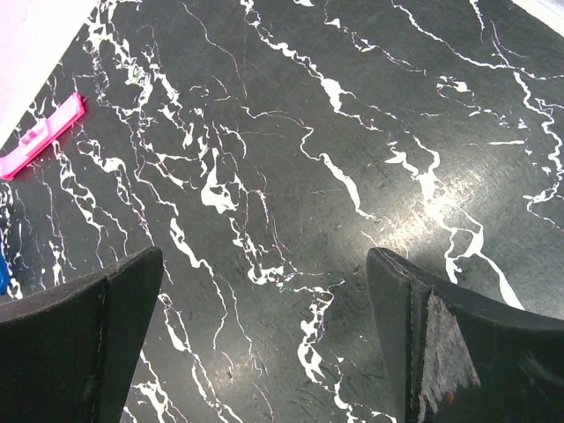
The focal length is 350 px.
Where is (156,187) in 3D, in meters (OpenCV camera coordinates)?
(-0.118, -0.026, 0.325)

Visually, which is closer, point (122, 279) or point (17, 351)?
point (17, 351)

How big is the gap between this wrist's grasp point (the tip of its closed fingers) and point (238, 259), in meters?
0.133

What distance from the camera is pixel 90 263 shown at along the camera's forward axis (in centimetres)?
35.9

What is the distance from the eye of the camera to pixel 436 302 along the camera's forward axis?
0.086 m

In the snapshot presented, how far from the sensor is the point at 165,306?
30.8 cm

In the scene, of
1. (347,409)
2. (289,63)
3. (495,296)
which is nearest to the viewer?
(495,296)

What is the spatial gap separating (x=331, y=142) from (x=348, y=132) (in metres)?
0.014

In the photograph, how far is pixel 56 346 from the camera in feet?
0.251

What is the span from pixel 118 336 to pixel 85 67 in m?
0.391

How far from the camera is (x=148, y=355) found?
31.3 centimetres

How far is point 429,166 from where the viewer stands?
0.219m

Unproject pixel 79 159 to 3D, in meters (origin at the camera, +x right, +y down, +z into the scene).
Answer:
(-0.224, -0.062, 0.380)

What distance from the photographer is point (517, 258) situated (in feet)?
0.639

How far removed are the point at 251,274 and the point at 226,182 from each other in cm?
7.9

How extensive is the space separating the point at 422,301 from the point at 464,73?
0.594ft

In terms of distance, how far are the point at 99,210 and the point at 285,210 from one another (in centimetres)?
21.7

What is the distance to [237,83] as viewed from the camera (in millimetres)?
292

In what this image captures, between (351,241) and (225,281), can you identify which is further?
(225,281)

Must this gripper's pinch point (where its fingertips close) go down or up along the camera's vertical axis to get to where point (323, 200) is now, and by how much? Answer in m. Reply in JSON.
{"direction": "up", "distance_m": 0.027}

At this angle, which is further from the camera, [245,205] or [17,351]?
[245,205]

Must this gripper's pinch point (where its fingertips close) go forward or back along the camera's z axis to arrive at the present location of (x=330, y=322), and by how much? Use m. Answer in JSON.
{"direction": "forward", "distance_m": 0.091}

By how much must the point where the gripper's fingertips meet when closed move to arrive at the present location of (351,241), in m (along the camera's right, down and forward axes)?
(0.055, 0.001, 0.089)

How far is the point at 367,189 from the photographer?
0.775 ft

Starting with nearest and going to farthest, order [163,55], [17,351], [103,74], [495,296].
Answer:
[17,351]
[495,296]
[163,55]
[103,74]

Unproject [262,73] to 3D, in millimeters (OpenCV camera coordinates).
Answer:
(-17, -115, 281)

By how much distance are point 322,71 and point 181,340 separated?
0.812 ft
